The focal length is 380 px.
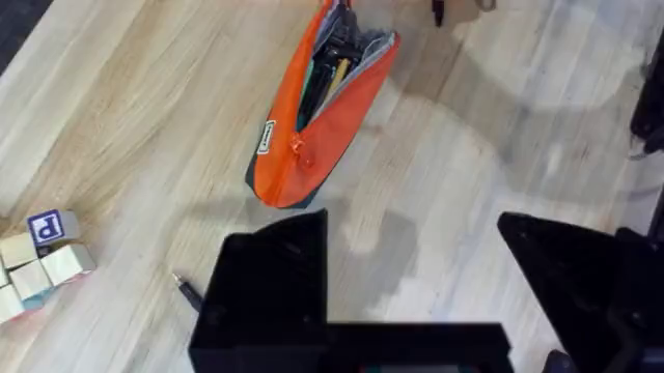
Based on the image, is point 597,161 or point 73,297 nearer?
point 73,297

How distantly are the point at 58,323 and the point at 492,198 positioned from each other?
49.8cm

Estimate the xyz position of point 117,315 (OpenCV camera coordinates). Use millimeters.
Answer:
(-221, 131, 395)

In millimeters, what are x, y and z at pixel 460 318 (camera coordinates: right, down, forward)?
(151, 148, 436)

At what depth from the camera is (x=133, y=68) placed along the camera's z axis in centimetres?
43.1

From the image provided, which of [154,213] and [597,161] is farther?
[597,161]

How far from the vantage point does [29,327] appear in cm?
38.4

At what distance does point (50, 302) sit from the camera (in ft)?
1.279

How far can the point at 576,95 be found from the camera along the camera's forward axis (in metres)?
0.492

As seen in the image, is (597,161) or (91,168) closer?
(91,168)

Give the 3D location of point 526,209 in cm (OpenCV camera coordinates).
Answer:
(24.1, 2.4, 46.2)

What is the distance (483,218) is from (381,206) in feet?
0.416

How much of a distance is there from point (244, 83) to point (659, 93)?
0.529 meters

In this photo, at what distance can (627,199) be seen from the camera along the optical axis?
0.481 m

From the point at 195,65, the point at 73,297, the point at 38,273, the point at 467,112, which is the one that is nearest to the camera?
the point at 38,273

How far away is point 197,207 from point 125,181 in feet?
0.272

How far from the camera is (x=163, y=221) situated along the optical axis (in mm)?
413

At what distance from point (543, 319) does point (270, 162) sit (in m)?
0.367

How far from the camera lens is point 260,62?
44.9 centimetres

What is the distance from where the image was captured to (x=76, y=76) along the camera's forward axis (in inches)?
16.65

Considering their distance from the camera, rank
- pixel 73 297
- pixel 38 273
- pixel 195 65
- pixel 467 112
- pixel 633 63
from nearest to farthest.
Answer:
1. pixel 38 273
2. pixel 73 297
3. pixel 195 65
4. pixel 467 112
5. pixel 633 63

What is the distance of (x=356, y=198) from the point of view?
17.35 inches

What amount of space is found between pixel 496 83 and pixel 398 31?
140 mm
